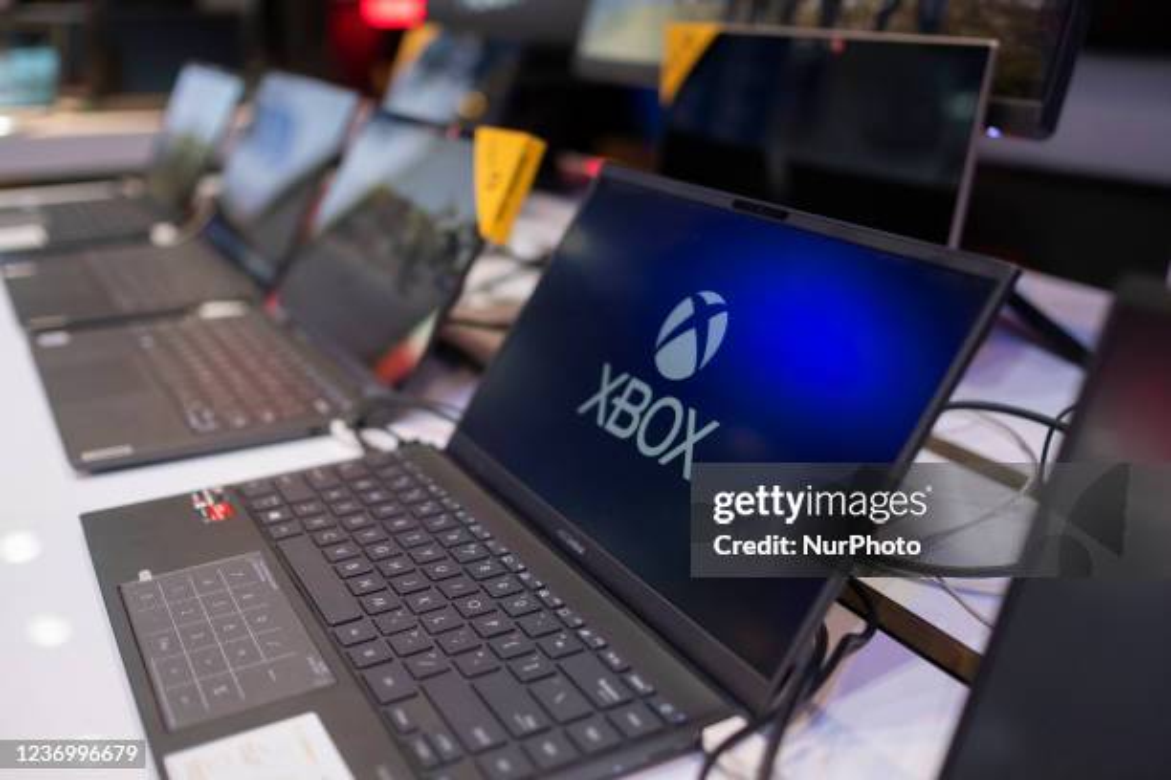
1. What is the maximum extent of the open laptop in background at pixel (289, 341)? Report lengths in inches. Roughly is fine.
Roughly 14 in at its longest.
